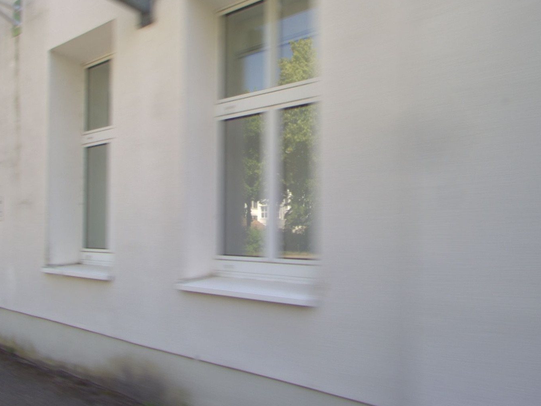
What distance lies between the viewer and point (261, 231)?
3.70 m

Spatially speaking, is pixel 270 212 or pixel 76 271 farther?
pixel 76 271

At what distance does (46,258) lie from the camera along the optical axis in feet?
13.5

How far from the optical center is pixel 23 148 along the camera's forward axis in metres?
4.45

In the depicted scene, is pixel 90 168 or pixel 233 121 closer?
pixel 233 121

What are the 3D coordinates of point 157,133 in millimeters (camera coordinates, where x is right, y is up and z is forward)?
(-942, 560, 3260)

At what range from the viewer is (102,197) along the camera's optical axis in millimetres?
4730

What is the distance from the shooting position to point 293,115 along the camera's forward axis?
3.03 meters

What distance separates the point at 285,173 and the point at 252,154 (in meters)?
0.74

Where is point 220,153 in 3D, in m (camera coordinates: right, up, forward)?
(-0.44, 0.41, 3.40)

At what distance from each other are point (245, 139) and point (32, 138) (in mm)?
2515

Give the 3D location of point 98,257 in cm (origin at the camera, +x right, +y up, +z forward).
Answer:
(-191, -58, 427)

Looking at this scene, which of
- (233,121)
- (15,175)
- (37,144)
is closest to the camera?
(233,121)

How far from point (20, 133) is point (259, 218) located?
10.00 ft

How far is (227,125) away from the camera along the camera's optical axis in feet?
11.2

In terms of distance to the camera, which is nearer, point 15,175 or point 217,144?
point 217,144

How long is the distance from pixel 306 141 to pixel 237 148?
70 cm

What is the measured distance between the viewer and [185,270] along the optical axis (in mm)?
3016

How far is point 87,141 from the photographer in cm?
449

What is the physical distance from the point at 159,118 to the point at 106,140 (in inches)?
53.1

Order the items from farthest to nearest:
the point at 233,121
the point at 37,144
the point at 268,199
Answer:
the point at 37,144 > the point at 233,121 > the point at 268,199

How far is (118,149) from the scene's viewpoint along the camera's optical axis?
4.11 m

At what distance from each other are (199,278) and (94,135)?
8.29 feet
